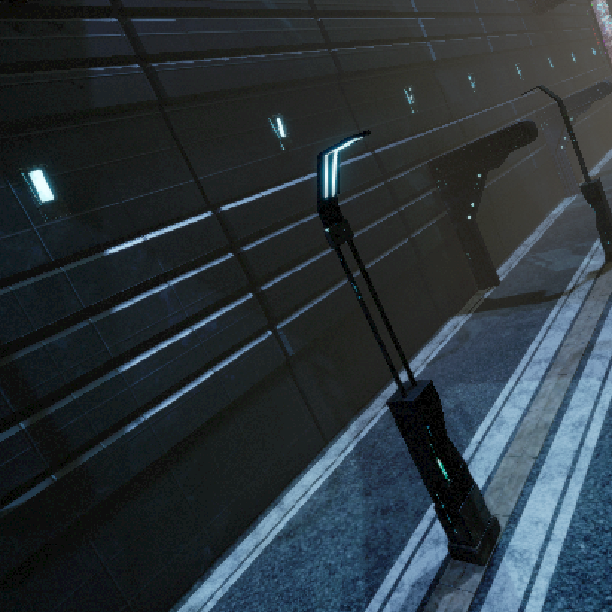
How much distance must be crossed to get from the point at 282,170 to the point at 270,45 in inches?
129

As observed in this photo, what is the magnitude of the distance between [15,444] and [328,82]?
11284 mm

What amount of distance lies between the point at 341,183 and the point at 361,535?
27.9 ft

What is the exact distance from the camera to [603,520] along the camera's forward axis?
5.94 metres

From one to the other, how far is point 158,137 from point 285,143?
332 cm

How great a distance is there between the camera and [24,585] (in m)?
7.62

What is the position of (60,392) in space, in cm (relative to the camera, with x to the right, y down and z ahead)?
(-374, 129, 807)

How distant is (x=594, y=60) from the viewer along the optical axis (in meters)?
34.3

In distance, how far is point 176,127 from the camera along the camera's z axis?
33.2ft

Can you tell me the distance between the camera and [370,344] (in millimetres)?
12824

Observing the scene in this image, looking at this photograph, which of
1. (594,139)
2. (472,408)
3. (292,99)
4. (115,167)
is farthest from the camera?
(594,139)

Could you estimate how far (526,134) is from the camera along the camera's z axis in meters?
13.1

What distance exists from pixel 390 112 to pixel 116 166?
945cm

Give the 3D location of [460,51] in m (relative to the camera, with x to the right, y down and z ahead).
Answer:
(6.59, -10.79, 18.71)

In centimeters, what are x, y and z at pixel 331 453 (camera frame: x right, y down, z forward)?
(65, 327, 1100)

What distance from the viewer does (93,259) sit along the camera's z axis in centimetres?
854

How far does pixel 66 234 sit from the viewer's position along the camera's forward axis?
8.54m

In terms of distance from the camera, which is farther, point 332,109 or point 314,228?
point 332,109

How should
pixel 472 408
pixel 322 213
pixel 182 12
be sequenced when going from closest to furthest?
pixel 322 213 → pixel 472 408 → pixel 182 12

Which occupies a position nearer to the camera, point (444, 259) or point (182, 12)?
point (182, 12)

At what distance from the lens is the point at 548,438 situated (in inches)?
309

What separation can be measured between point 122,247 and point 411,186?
9.37 metres

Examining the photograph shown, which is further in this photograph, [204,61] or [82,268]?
[204,61]
